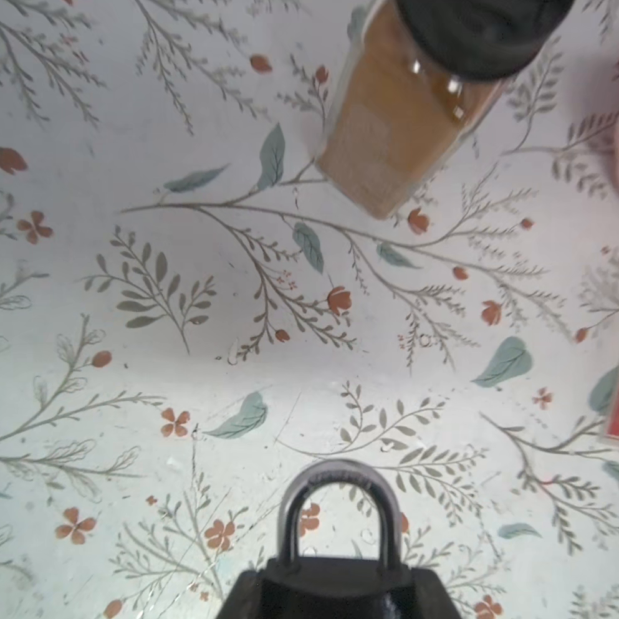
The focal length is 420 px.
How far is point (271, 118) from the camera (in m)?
0.189
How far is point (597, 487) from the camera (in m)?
0.220
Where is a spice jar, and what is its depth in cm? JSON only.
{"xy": [449, 38], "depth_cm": 9.9}
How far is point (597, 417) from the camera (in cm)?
22.1
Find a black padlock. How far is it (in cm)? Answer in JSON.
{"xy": [336, 602], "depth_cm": 8.1}
